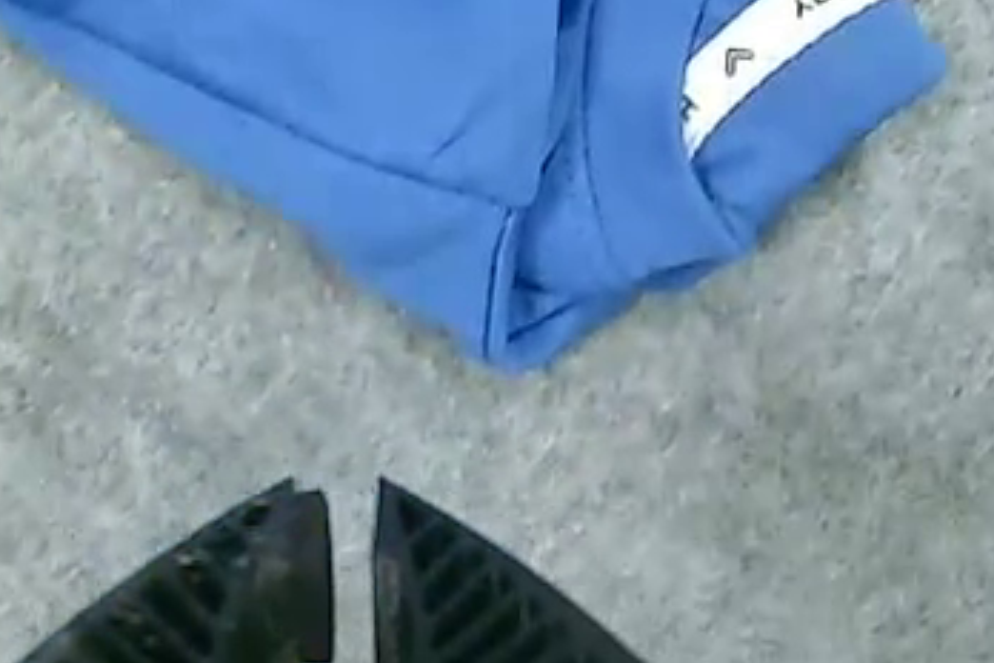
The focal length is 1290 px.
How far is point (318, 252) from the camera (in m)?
0.236
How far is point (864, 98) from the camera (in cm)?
20.8
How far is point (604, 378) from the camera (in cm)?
24.9
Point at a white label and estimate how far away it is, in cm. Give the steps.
Location: (792, 27)
Opposite edges: (749, 7), (790, 62)
Apparent size = √((790 - 749)² + (62 - 7)²) = 69 px
Actual size ≈ 1.1 cm
Depth = focal length · actual size / apparent size = 1290 · 1.1 / 69 = 20.6 cm
